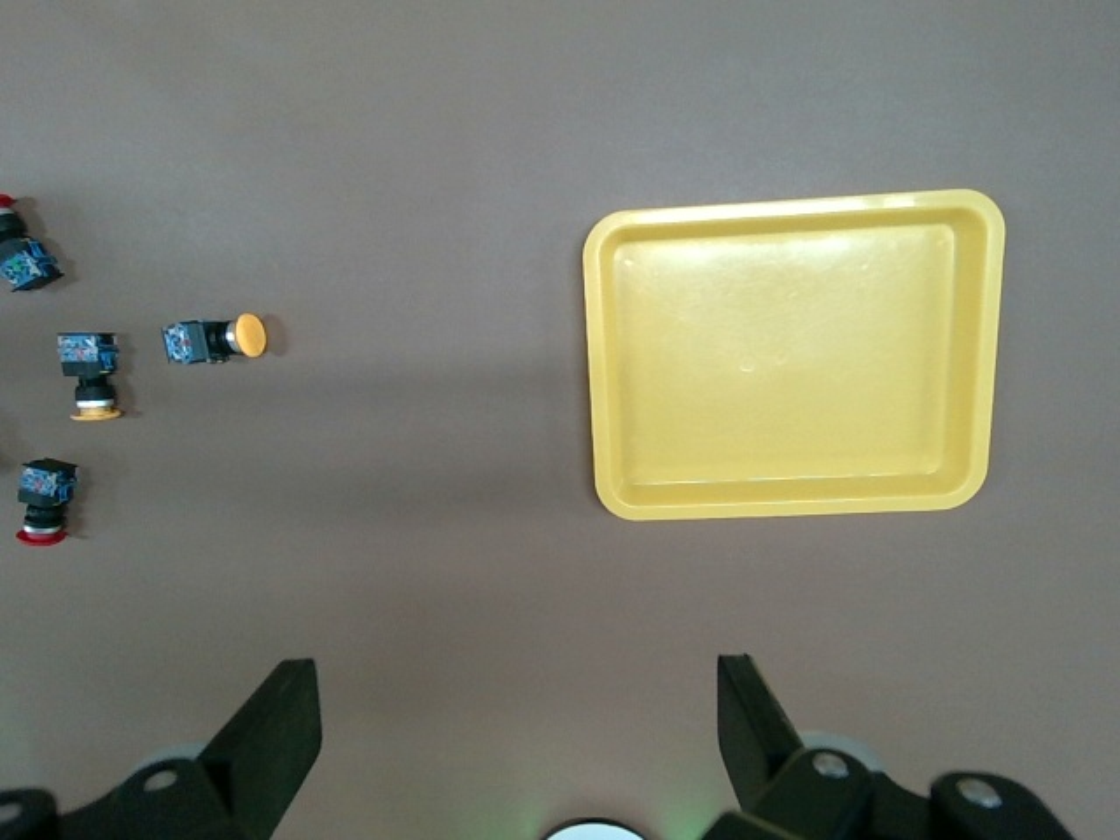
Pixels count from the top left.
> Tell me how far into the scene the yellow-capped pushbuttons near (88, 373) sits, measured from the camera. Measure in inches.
23.8 in
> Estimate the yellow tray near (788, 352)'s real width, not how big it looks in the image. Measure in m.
0.335 m
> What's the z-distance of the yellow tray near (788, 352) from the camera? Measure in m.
0.586 m
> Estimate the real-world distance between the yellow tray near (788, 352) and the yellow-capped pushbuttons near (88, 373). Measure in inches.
24.5 in
